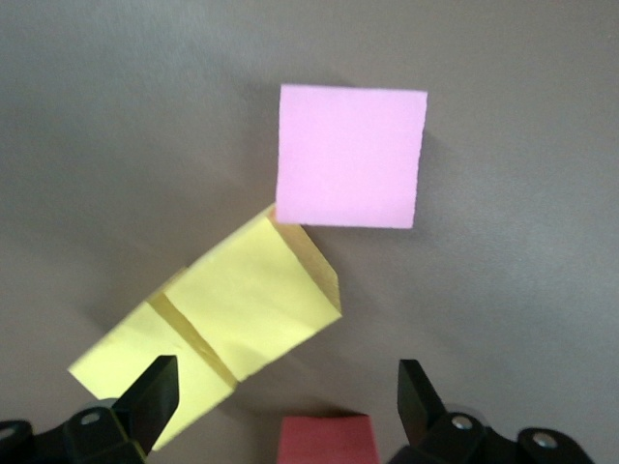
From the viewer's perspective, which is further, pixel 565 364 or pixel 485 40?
pixel 565 364

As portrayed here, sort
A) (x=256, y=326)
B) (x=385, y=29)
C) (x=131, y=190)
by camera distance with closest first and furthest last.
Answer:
(x=256, y=326) → (x=385, y=29) → (x=131, y=190)

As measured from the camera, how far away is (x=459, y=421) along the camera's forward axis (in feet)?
0.34

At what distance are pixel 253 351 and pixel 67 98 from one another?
0.595 ft

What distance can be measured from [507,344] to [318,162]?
0.599 ft

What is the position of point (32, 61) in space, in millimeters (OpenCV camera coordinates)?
(-160, -100, 213)

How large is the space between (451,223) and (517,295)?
66 millimetres

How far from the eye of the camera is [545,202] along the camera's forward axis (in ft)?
0.74

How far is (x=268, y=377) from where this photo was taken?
25.5 cm

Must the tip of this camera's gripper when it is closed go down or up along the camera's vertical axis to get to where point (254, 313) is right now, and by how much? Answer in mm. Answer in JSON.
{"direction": "up", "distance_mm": 25}

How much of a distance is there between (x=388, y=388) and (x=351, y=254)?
9.8cm

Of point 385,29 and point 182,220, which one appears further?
point 182,220

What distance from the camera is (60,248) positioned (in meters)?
0.24

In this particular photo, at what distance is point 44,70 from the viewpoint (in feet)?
0.70

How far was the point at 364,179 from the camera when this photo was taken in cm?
16.4

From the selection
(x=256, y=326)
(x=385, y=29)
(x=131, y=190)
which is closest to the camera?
(x=256, y=326)

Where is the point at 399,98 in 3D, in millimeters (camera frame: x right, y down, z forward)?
(37, -58, 156)

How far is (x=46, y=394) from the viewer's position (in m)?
0.26

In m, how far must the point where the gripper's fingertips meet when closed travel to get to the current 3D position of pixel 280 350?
0.02

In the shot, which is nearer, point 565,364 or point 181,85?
point 181,85

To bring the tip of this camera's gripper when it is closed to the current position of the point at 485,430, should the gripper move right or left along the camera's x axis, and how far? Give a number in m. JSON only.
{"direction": "right", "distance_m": 0.058}

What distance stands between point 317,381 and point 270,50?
0.21m

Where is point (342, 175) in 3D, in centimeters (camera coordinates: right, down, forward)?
(1.3, -2.6, 16.4)

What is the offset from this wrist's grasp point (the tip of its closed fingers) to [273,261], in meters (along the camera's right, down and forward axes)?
(-0.008, -0.051, 0.009)

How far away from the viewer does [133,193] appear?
22.8cm

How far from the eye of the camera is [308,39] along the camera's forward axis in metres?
0.21

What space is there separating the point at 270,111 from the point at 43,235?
0.16 m
